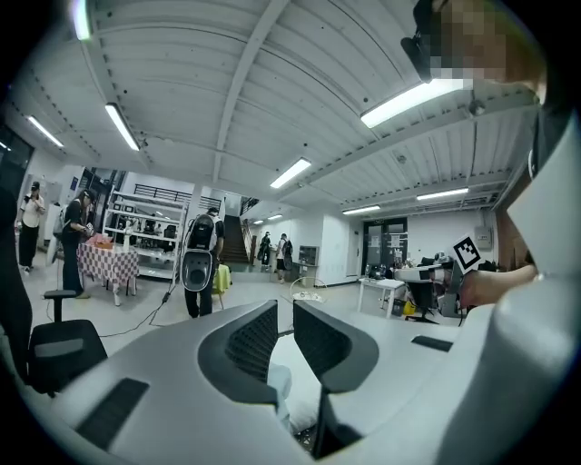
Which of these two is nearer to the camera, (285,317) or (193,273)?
(193,273)

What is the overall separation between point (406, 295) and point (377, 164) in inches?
108.84

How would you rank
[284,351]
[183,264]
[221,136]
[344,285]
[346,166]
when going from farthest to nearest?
[344,285]
[346,166]
[221,136]
[183,264]
[284,351]

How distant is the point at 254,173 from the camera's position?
10.629ft

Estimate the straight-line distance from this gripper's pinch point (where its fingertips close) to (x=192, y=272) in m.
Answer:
1.636

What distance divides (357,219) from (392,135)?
170.05 inches

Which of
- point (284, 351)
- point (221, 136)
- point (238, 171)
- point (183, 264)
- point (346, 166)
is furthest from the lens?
point (238, 171)

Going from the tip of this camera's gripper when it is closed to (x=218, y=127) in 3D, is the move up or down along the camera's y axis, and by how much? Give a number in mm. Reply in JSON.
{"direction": "up", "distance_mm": 1768}

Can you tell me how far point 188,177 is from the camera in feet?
10.222

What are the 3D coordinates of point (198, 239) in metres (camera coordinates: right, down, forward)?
(-1.051, 0.080, 1.461)

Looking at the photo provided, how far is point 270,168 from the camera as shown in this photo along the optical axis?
2915 millimetres

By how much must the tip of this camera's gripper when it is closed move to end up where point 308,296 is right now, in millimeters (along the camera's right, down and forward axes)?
(300, 877, 1759)

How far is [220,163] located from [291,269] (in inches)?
150.63

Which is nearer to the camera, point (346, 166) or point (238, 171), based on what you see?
point (346, 166)

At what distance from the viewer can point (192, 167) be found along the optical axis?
2.943m

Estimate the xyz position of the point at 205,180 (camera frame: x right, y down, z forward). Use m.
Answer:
(-2.268, -1.463, 3.361)

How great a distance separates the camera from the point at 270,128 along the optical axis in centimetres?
180.9

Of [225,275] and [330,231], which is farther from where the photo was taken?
[330,231]

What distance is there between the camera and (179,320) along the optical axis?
4.489 ft

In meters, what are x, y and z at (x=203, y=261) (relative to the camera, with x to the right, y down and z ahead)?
(-0.941, 0.324, 1.397)

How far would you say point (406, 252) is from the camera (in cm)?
405.2

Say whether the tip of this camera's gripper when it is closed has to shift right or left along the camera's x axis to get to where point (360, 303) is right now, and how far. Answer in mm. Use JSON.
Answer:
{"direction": "right", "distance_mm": 1201}

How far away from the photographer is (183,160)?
2.596 meters

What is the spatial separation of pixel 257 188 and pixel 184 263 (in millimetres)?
3334

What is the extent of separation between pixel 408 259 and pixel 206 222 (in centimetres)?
465.3

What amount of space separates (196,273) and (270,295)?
83.14 inches

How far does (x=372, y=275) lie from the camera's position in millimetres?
2129
